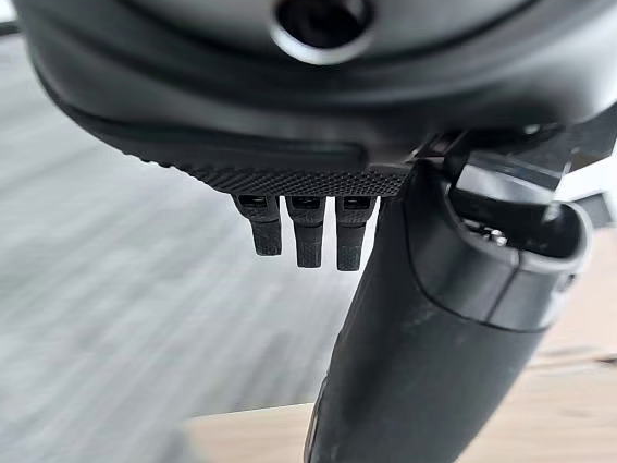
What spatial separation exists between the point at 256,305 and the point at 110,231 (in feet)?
1.26

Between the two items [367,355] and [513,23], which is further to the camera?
[367,355]

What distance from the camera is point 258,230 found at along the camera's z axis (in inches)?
6.11

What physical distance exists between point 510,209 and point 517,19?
28mm

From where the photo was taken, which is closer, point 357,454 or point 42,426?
point 357,454

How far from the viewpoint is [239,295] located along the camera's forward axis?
2.943ft

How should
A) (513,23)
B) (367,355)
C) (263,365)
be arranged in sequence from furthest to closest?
(263,365) > (367,355) > (513,23)

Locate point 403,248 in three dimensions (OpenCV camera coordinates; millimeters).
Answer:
(16, 3, 55)

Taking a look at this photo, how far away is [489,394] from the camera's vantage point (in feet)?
0.19

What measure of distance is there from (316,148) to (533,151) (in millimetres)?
36

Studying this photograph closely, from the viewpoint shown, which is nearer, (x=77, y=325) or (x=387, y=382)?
(x=387, y=382)

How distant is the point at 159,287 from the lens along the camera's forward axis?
0.76 metres

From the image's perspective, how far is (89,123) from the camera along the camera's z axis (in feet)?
0.20

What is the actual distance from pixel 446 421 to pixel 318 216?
0.10m

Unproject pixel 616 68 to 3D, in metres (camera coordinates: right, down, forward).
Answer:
(0.043, -0.023, 0.044)

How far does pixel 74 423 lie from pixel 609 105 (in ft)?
2.51

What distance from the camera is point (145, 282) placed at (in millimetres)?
744

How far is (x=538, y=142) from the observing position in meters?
0.05

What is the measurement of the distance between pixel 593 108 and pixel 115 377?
772 millimetres

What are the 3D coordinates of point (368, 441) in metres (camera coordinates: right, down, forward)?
(0.013, 0.044, 0.066)

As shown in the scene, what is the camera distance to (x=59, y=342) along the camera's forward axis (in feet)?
1.99

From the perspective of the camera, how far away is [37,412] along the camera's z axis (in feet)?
1.81

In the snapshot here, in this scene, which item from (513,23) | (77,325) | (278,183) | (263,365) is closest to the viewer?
(513,23)
